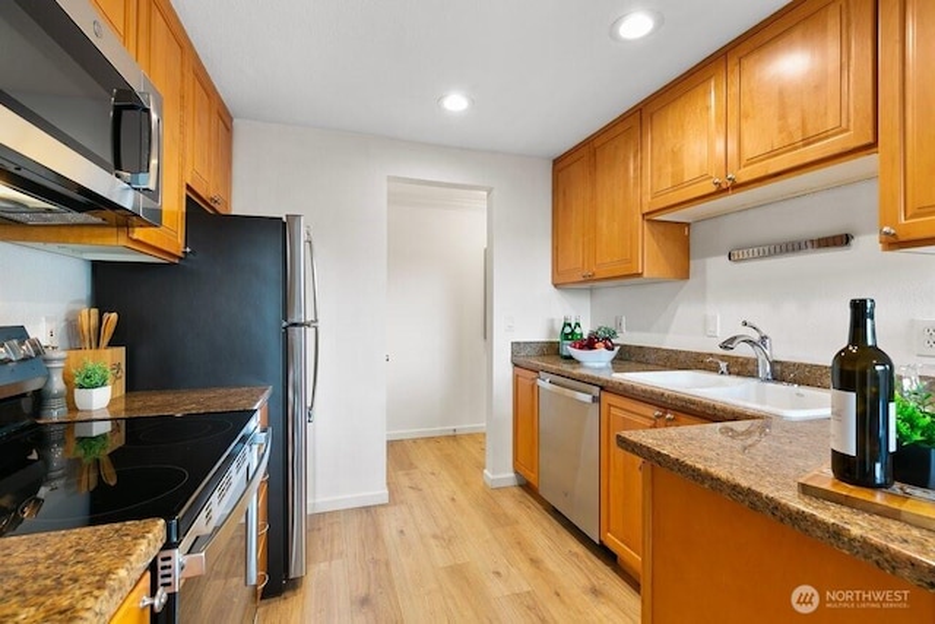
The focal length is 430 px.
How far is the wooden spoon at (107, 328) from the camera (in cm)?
160.7
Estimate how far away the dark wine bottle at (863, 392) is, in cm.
67.1
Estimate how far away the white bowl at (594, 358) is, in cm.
253.5
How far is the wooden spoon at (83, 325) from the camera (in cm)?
155.6
